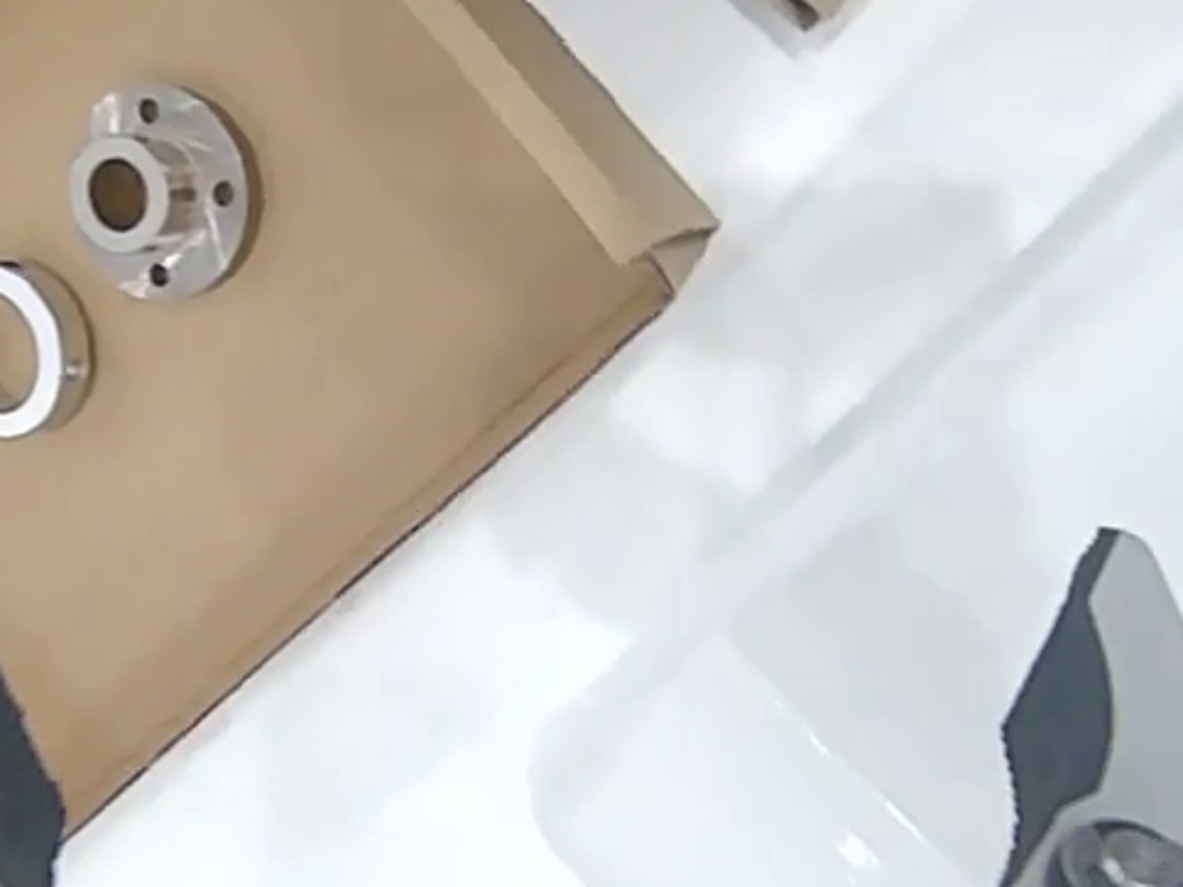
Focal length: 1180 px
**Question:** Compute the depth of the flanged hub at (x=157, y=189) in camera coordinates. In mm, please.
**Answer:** Roughly 290 mm from the viewpoint.

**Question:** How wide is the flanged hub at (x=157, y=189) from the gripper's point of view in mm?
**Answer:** Somewhere near 48 mm.

